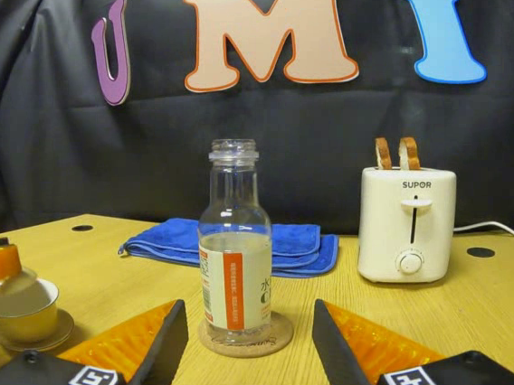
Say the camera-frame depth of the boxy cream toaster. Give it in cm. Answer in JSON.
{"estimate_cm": 29.1}

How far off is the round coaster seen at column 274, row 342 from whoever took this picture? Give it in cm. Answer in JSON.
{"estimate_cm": 21.3}

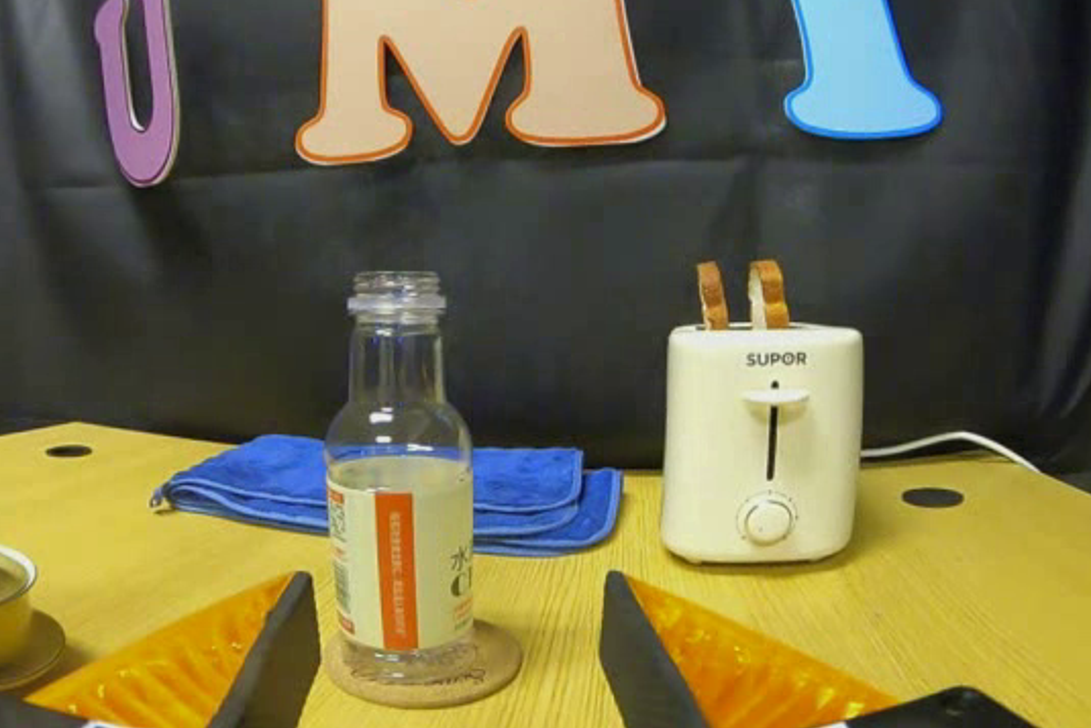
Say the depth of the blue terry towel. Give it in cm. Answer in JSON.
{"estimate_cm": 48.4}

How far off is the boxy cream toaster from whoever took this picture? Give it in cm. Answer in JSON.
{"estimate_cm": 33.0}

